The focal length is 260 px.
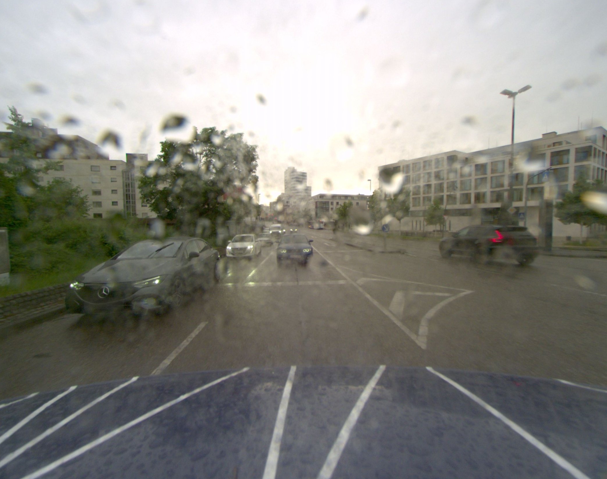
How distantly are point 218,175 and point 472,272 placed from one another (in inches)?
624

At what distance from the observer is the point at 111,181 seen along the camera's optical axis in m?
58.7

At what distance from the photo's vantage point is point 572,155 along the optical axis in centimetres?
5032

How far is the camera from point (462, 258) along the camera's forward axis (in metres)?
12.2

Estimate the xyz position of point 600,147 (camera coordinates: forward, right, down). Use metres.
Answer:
(52.01, 56.41, -17.62)

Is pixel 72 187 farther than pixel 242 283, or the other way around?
pixel 72 187

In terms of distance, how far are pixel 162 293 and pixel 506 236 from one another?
11167 millimetres

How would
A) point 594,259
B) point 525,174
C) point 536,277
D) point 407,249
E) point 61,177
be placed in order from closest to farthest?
1. point 536,277
2. point 594,259
3. point 407,249
4. point 61,177
5. point 525,174

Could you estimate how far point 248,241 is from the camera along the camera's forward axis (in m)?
17.1

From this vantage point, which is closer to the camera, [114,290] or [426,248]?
[114,290]

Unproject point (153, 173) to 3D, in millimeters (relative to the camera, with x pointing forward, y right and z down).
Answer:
(20419, -11965, -5248)

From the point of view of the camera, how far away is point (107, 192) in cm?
5862

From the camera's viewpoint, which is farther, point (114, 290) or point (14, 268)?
point (14, 268)

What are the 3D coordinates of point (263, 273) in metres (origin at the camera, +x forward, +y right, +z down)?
(10.63, -1.65, 1.35)

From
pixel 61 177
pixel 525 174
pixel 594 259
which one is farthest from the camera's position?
pixel 525 174

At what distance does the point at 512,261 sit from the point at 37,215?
63.3 feet

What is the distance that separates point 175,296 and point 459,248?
475 inches

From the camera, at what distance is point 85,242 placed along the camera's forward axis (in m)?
10.4

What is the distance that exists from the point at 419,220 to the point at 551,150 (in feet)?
101

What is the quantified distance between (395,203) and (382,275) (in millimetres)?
31675

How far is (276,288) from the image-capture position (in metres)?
7.75

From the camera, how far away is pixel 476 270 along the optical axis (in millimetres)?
10456

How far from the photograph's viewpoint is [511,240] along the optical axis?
961 cm
